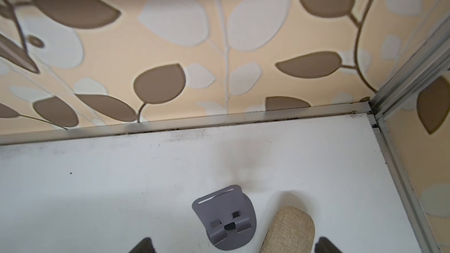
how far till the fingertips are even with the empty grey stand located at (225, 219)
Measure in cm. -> 11.2 centimeters
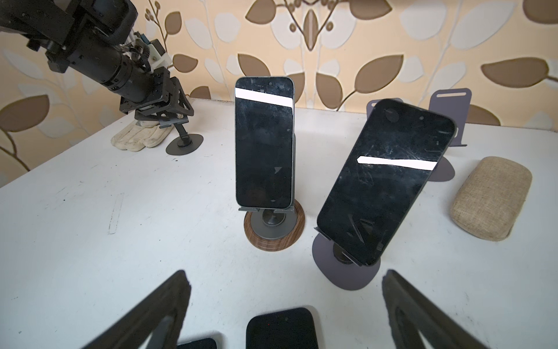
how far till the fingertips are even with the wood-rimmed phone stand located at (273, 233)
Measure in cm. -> 15.0 centimeters
